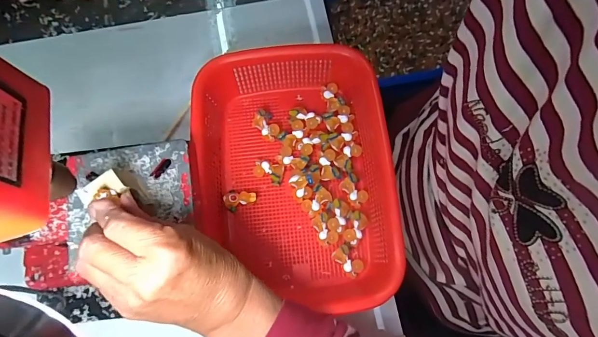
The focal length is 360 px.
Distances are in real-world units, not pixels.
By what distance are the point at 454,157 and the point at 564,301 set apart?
4.57 inches

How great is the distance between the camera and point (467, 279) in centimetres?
36.9

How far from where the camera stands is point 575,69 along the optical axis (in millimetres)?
182

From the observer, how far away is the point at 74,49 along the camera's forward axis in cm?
43.2

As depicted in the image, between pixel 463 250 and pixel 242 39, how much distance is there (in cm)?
33.2

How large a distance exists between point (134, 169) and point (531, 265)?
297mm

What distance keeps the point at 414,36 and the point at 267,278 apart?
83.0cm

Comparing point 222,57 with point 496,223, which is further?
point 222,57

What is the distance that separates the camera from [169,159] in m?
0.305

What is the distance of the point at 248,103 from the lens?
40.4 centimetres

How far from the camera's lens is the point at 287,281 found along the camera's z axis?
0.357 metres

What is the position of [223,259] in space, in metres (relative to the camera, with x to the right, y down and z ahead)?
(-0.054, 0.064, 0.254)

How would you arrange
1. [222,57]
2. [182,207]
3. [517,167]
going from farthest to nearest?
1. [222,57]
2. [182,207]
3. [517,167]

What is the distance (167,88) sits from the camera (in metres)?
0.425

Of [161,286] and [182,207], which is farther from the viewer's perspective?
[182,207]

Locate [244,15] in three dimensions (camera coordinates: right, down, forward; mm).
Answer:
(-67, -189, 446)

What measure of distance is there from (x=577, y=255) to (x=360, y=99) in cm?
23.3

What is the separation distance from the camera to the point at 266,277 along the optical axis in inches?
14.08

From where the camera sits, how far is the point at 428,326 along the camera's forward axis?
1.657 ft

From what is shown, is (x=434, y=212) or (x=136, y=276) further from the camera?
(x=434, y=212)

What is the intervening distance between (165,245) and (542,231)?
8.93 inches

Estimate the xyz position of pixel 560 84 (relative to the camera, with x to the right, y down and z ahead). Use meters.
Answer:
(0.138, -0.045, 0.191)

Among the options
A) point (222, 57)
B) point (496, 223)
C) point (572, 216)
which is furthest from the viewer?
point (222, 57)
